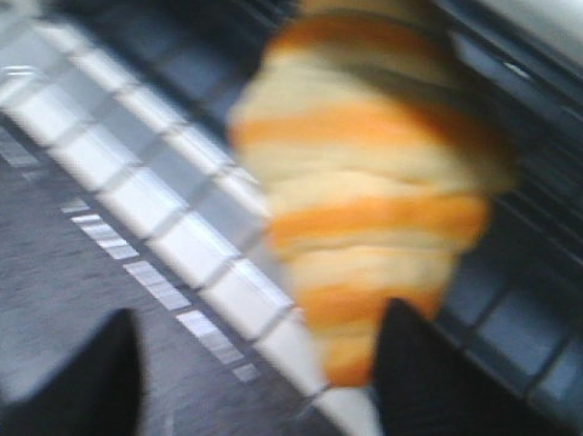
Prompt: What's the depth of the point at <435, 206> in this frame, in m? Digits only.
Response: 0.168

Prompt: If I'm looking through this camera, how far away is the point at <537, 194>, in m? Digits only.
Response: 0.266

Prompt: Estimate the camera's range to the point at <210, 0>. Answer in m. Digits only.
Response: 0.283

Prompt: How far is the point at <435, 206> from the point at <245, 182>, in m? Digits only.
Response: 0.097

